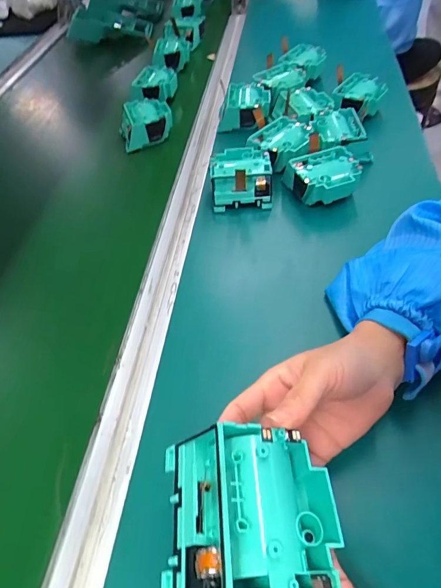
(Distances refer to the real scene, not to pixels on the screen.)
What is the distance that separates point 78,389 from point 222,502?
44.81 inches

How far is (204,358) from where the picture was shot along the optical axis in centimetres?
48.2

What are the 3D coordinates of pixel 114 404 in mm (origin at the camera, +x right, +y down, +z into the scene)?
(-91, 95, 339)

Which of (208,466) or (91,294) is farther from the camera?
(91,294)

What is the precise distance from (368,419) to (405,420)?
4.10 inches

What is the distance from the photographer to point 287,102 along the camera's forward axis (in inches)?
22.45

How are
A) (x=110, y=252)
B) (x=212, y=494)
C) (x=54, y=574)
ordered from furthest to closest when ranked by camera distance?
1. (x=110, y=252)
2. (x=54, y=574)
3. (x=212, y=494)

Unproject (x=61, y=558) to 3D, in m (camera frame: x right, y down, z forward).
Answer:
(-0.109, 0.182, 0.269)

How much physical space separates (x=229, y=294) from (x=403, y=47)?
1.014m

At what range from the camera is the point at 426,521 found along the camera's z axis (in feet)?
0.980

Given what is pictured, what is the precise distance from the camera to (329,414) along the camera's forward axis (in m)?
0.261

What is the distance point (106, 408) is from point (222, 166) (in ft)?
1.022

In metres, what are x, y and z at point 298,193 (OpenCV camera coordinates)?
(0.095, -0.121, 0.474)

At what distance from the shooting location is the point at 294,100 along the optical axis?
22.14 inches

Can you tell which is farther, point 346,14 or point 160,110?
point 346,14

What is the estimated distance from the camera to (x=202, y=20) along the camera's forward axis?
81.9cm

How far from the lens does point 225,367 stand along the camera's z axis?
0.485 meters

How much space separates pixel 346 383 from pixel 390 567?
0.152 meters

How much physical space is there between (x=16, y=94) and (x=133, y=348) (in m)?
0.833

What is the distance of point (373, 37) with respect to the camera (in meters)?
1.001

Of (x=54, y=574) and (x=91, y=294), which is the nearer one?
(x=54, y=574)

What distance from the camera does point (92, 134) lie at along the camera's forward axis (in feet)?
3.344

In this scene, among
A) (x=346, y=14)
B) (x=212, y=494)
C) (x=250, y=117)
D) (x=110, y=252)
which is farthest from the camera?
(x=110, y=252)
